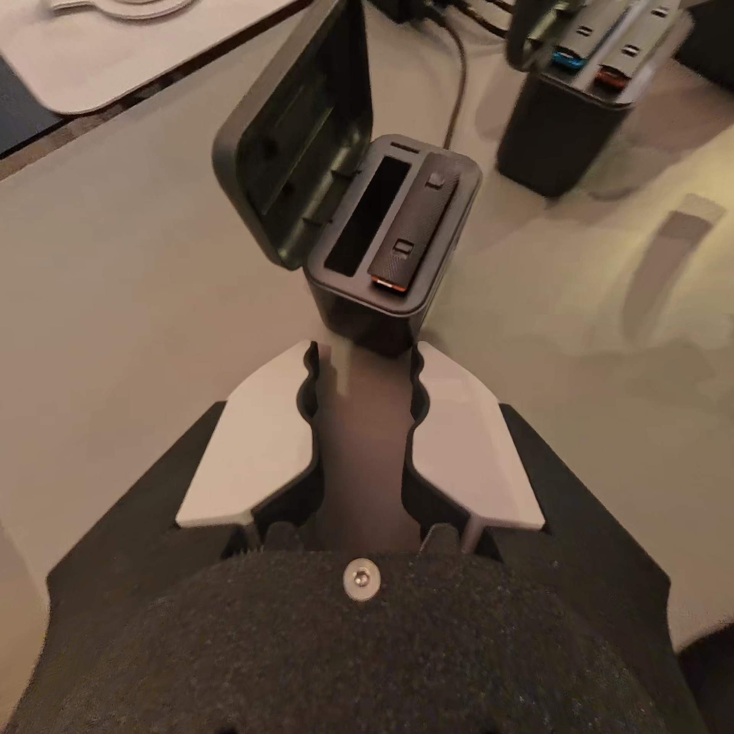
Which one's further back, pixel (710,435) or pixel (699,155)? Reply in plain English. Pixel (699,155) is the farther one.
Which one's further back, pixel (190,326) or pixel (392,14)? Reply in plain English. Pixel (392,14) is the farther one.
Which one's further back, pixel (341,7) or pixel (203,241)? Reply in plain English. Pixel (203,241) is the farther one.
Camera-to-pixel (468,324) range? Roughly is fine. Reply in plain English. I'd estimate 16cm.
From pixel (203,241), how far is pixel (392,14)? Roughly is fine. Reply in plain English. It comes to 21cm.
